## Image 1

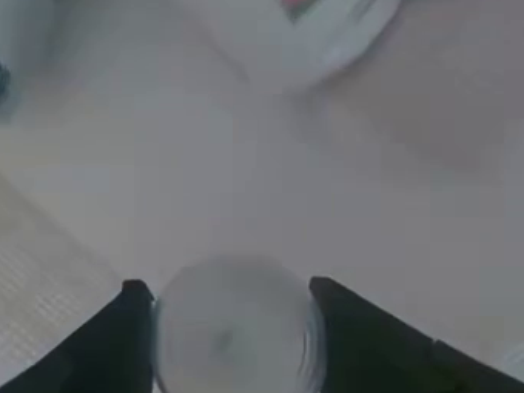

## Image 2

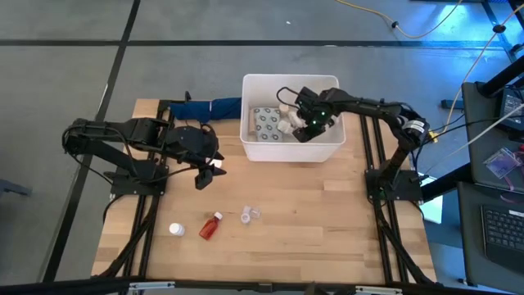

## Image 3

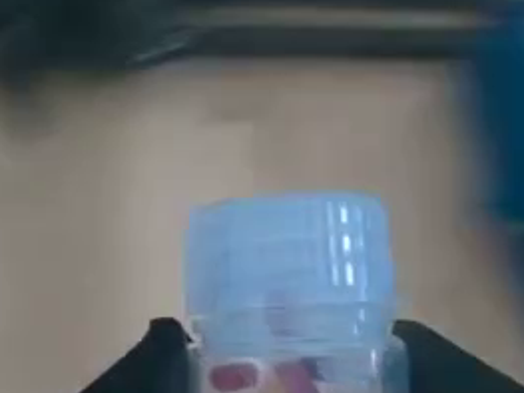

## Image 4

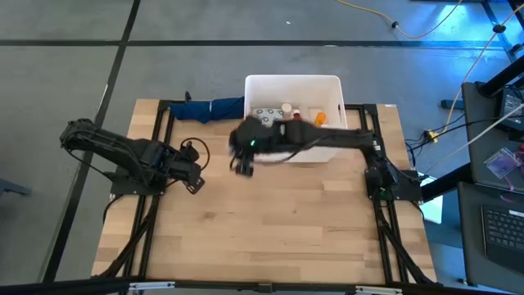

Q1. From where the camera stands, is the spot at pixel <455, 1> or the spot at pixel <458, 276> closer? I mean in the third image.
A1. the spot at pixel <458, 276>

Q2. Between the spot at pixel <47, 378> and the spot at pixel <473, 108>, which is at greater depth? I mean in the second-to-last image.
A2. the spot at pixel <473, 108>

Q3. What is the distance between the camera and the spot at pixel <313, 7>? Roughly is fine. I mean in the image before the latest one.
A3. 19 inches

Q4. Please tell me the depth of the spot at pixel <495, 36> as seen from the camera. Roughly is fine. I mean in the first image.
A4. 6 inches

